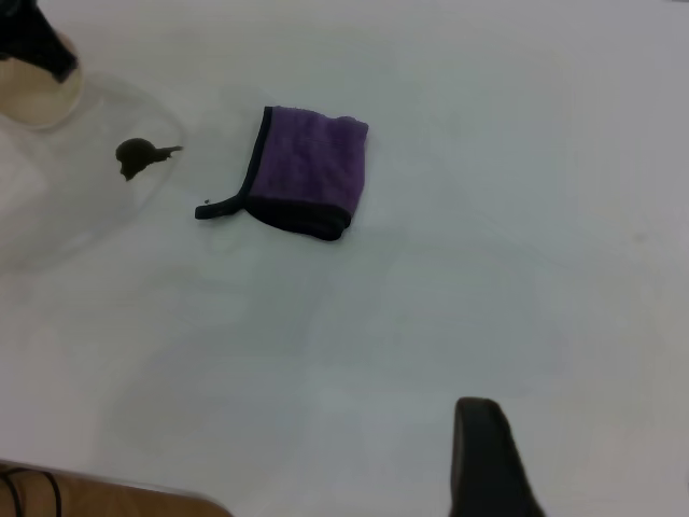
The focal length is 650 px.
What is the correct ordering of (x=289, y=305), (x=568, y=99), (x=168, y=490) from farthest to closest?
(x=568, y=99)
(x=289, y=305)
(x=168, y=490)

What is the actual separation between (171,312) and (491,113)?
0.342 metres

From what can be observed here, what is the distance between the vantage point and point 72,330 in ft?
1.723

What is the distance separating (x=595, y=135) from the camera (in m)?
0.600

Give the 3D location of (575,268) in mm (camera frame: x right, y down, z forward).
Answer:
(193, 4, 537)

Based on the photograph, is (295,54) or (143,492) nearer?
(143,492)

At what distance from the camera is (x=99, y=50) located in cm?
67.1

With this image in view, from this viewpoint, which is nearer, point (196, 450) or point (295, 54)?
point (196, 450)

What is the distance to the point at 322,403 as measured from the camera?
49.0cm

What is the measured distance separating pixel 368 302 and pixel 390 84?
9.20 inches

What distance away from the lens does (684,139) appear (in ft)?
1.952

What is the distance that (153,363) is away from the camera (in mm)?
509

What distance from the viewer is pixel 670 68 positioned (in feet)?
2.084

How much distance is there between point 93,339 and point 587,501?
384 mm

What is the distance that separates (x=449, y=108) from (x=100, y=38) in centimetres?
36.4

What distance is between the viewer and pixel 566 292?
52.7 cm

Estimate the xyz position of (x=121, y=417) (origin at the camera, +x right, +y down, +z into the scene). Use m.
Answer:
(-0.162, 0.114, 0.490)

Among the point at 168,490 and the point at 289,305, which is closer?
the point at 168,490

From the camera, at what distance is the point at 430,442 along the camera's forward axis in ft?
1.554

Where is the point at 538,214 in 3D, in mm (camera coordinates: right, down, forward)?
(171, -42, 562)

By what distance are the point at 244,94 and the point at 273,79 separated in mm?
33

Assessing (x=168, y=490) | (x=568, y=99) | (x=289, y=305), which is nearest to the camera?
(x=168, y=490)

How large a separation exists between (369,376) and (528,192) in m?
0.218
